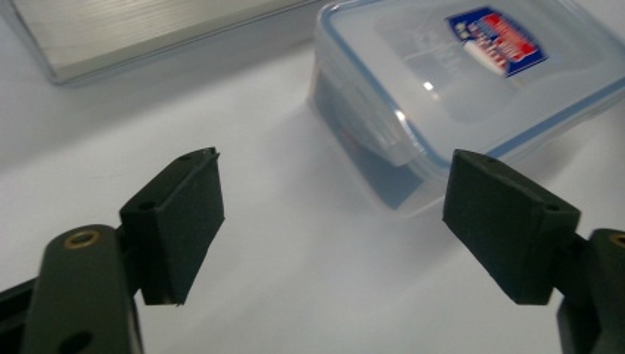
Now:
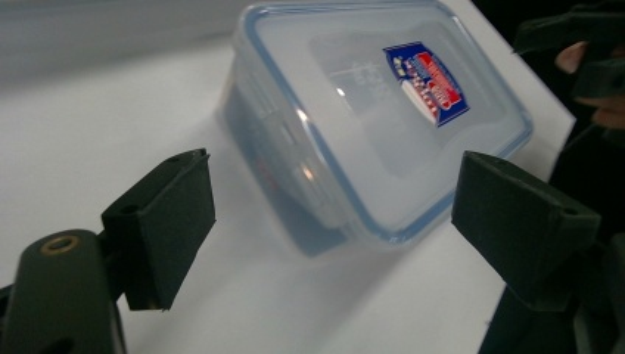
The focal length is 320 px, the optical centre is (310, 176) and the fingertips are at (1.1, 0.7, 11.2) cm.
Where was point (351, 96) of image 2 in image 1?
[414, 60]
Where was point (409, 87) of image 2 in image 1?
[472, 47]
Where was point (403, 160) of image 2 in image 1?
[468, 106]
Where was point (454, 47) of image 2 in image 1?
[531, 4]
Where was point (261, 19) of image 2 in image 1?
[334, 14]
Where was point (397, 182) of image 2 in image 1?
[464, 125]
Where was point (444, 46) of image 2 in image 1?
[518, 5]
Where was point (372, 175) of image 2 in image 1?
[435, 119]
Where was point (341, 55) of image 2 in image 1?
[404, 29]
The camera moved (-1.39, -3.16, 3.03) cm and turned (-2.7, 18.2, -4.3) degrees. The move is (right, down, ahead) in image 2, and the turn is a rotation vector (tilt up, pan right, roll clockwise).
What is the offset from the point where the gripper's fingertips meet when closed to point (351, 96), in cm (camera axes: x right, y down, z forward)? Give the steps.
Match in image 1: (414, 60)
Lens distortion: small
Corrected for the turn = (414, 60) rotated by (2.7, -18.2, 4.3) degrees = (318, 53)
Shift in y = 53 - 96 = -43 px
Pixels from centre = 53 - 176 = -123 px
Depth = (focal length · move down - pixels from centre · move ahead) / shift = (320 · (-3.16) - (-123) · 3.03) / (-43) = (-1011.2 - (-372.69)) / (-43) = -638.51 / (-43) = 14.8 cm
Right of the camera = (x - centre x) · depth / focal length = (351 - 310) · 14.8 / 320 = 1.9 cm
Down from the camera = (y - centre y) · depth / focal length = (96 - 176) · 14.8 / 320 = -3.7 cm
Offset = (right, down, depth) - fingertips = (1.9, -3.7, 14.8) - (1.1, 0.7, 11.2) = (0.8, -4.4, 3.6) cm
Between the fingers? no
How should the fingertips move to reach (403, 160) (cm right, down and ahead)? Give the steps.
Match in image 1: (468, 106)
Lens distortion: small
Corrected for the turn = (468, 106) rotated by (2.7, -18.2, 4.3) degrees = (361, 105)
Shift in y = 105 - 160 = -55 px
Pixels from centre = 105 - 176 = -71 px
Depth = (focal length · move down - pixels from centre · move ahead) / shift = (320 · (-3.16) - (-71) · 3.03) / (-55) = (-1011.2 - (-215.13)) / (-55) = -796.07 / (-55) = 14.5 cm
Right of the camera = (x - centre x) · depth / focal length = (403 - 310) · 14.5 / 320 = 4.2 cm
Down from the camera = (y - centre y) · depth / focal length = (160 - 176) · 14.5 / 320 = -0.7 cm
Offset = (right, down, depth) - fingertips = (4.2, -0.7, 14.5) - (1.1, 0.7, 11.2) = (3.1, -1.4, 3.3) cm
Between the fingers? no
